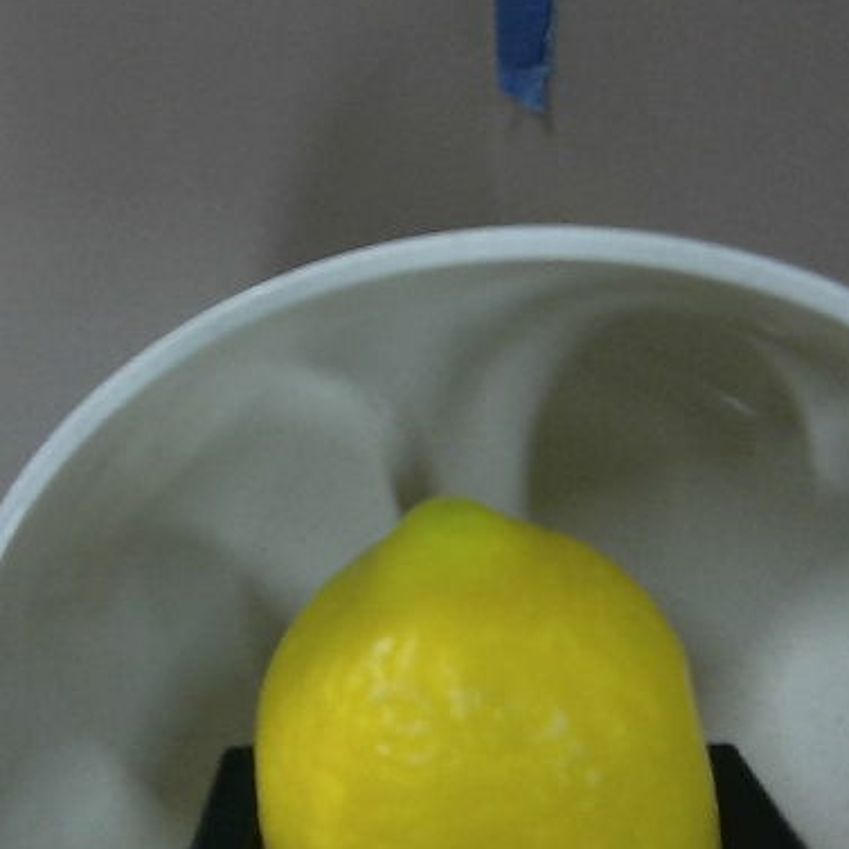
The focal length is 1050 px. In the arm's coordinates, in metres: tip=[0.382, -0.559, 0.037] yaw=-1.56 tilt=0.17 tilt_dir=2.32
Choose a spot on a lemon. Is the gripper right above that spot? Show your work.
Lemon: pixel (483, 775)
Spot straight below the gripper: (478, 798)
Offset right in the picture ≈ 0.002 m
Offset up in the picture ≈ 0.020 m
Picture right, in the arm's axes = (cos(yaw), sin(yaw)) = (cos(-1.56), sin(-1.56)) = (0.011, -1.000)
Picture up, in the arm's axes = (-sin(yaw), cos(yaw)) = (1.000, 0.011)
Move = offset right × picture right + offset up × picture up = 0.002 × (0.011, -1.000) + 0.020 × (1.000, 0.011) = (0.020, -0.002) m
Target = tip + move = (0.382, -0.559) + (0.020, -0.002) = (0.402, -0.561) m
Length of the move = √(0.020² + (-0.002)²) = 0.02010 m
Lined up (within 0.02 m)? 0.02010 ≥ 0.02, so no
